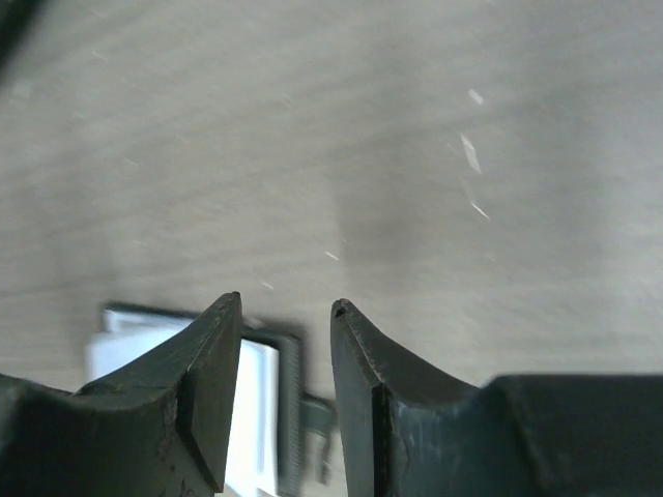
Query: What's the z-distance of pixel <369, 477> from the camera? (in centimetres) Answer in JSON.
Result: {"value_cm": 7.4}
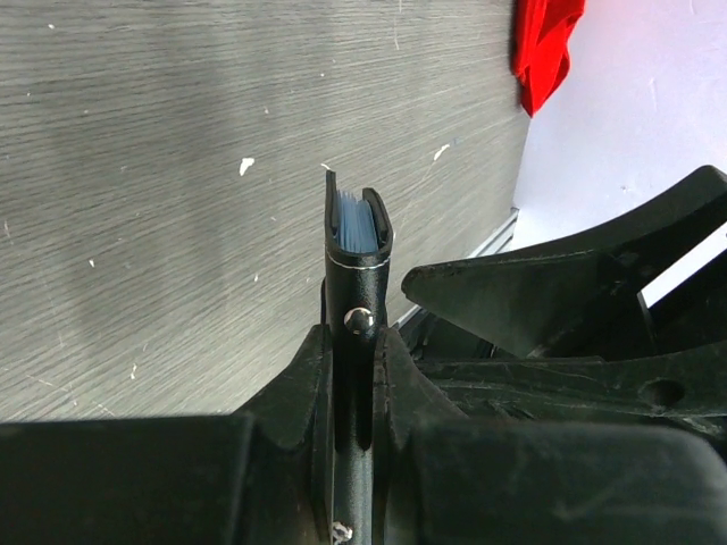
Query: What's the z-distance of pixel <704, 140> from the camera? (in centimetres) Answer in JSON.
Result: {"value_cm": 56.2}
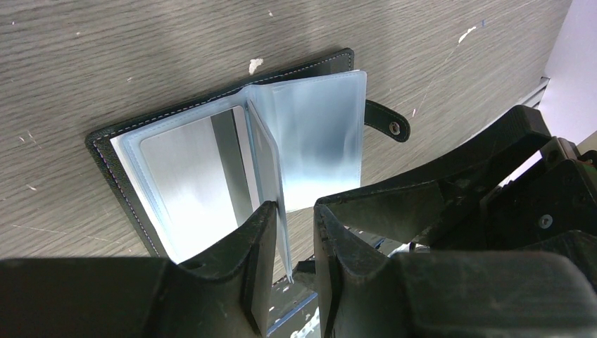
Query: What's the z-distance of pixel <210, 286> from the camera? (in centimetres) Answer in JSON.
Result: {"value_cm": 4.4}
